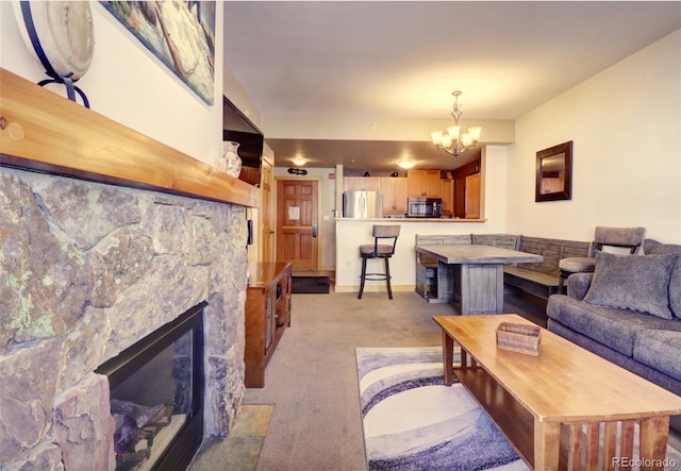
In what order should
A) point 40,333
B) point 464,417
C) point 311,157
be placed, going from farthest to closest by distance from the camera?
point 311,157, point 464,417, point 40,333

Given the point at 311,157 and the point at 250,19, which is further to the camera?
the point at 311,157

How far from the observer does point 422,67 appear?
2.93 metres

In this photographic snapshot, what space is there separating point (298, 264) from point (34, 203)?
246 inches

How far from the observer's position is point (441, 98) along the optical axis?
3.65 metres

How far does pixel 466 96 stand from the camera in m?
3.60

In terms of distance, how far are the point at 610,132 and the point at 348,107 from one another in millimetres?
2780

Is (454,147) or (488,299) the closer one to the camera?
(488,299)

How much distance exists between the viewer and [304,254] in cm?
674

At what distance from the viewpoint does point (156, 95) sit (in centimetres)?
102

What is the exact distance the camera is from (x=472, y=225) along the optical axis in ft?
15.3

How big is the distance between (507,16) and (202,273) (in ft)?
8.60

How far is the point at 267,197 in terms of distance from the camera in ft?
15.8

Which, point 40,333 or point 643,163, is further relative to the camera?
point 643,163

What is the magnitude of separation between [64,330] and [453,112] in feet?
14.2

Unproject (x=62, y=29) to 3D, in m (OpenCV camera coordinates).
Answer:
(-0.53, -0.39, 0.59)

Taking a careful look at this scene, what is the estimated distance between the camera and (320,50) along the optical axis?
2.66 metres

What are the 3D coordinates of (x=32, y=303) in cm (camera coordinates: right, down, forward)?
(-54, 12, 54)

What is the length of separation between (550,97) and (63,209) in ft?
15.1

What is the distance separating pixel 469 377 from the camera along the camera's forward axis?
1.72 metres

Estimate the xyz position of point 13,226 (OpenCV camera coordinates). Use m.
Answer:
(-0.53, -0.01, 0.50)

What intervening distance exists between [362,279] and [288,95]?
97.0 inches

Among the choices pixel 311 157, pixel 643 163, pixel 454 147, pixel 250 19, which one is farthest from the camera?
pixel 311 157
